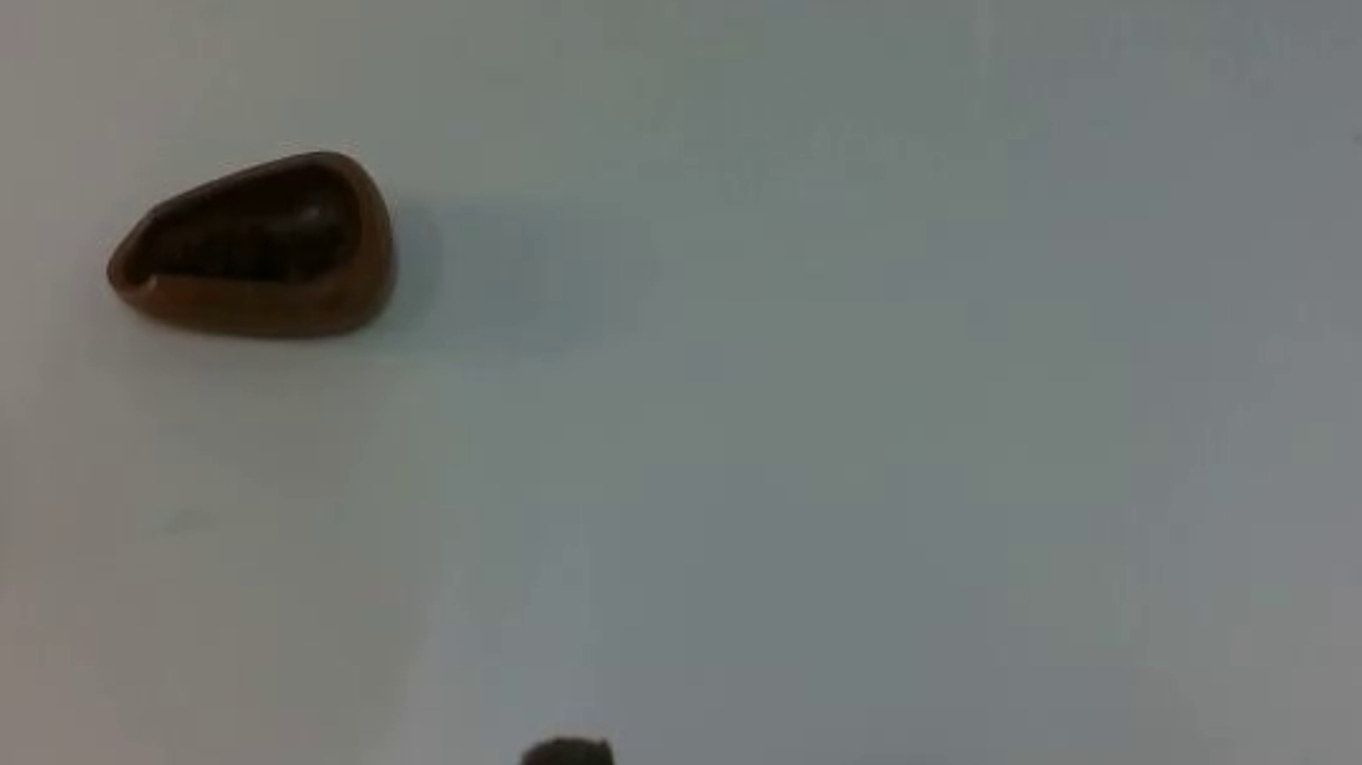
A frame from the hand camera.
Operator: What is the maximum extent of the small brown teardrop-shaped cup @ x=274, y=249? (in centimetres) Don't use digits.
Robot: Nine centimetres.
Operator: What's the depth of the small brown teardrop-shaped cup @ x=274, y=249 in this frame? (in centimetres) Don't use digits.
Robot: Fifty-three centimetres.
